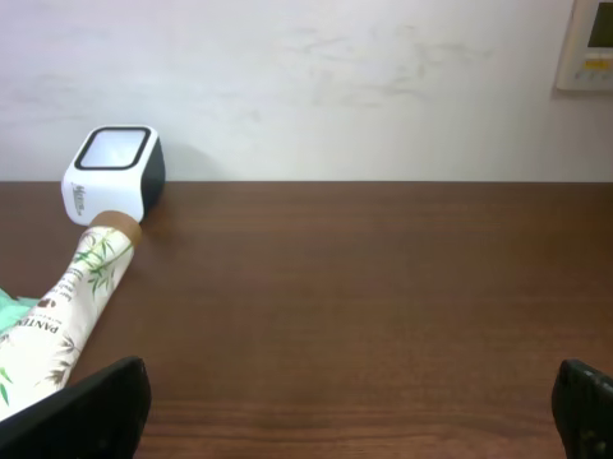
Lateral offset direction of the tube @ (18, 370) relative to the TCP: left or right? -> left
If we only count the gripper's forward direction, how far is the tube @ (18, 370) from the fingertips? -> 13.4 centimetres
